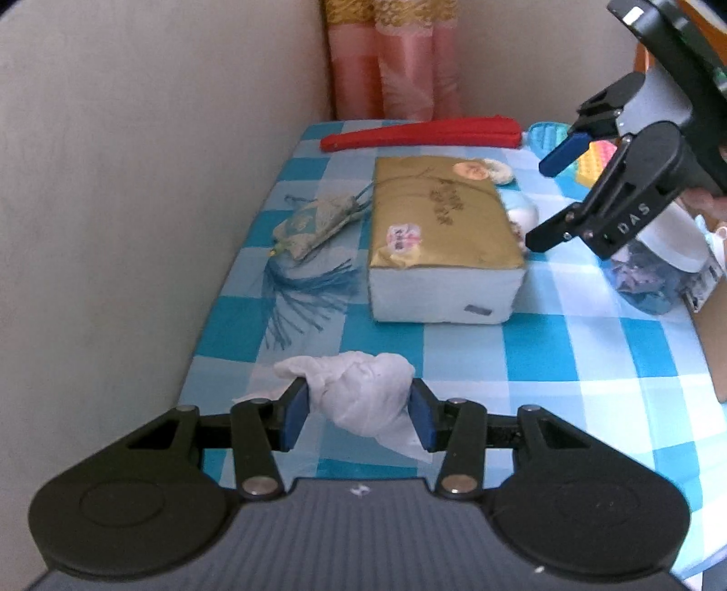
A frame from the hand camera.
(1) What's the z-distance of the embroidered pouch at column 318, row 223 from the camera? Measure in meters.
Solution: I'd estimate 0.278 meters.
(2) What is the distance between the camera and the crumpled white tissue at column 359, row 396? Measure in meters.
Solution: It's 0.138 meters away.
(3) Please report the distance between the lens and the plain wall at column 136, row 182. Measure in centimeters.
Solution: The depth is 15.7 centimeters.
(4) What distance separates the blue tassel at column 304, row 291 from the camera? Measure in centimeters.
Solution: Close to 25.9 centimeters.
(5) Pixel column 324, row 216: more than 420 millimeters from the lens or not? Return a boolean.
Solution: False
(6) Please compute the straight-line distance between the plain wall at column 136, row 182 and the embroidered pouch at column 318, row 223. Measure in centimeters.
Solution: Looks like 15.4 centimeters.
